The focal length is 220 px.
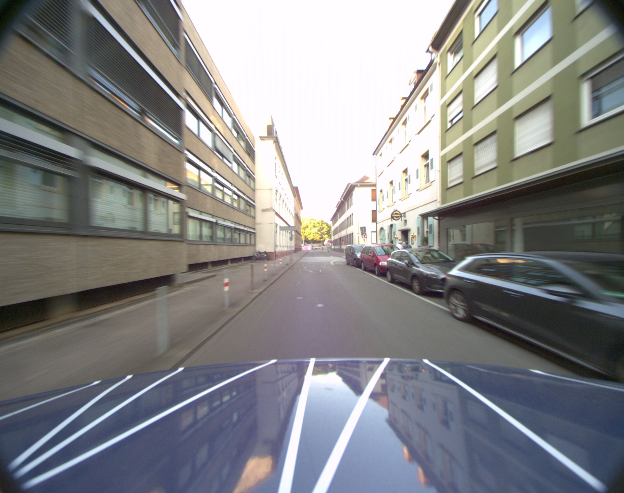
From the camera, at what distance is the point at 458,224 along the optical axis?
10386 millimetres

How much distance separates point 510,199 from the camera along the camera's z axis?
7179mm

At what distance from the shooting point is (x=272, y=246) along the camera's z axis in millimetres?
25032

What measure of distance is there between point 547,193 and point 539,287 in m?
3.94

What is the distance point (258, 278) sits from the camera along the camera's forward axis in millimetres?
11666

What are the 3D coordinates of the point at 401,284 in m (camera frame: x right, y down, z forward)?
(3.34, 1.35, 8.26)

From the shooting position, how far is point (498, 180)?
816 centimetres

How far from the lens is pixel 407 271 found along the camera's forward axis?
760 cm

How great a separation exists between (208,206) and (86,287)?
10147 millimetres

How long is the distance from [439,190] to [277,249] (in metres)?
19.5

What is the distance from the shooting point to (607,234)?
9015 millimetres

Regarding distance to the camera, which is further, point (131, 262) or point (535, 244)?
point (535, 244)

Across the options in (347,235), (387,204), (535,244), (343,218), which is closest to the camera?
(535,244)

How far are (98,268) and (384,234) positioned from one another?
21284 millimetres

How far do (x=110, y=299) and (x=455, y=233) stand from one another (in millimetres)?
14179

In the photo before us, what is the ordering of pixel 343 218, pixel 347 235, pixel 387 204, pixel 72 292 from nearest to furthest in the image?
pixel 72 292 → pixel 387 204 → pixel 347 235 → pixel 343 218

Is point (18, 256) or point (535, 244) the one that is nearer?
point (18, 256)

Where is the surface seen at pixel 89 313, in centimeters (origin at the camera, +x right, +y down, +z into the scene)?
(-489, 140, 478)

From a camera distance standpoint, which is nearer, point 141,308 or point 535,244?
point 141,308

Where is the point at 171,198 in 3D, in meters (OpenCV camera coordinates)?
(-4.42, -1.56, 6.82)

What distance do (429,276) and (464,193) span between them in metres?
5.89

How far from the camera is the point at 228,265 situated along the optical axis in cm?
1761

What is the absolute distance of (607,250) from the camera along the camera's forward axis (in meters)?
9.05
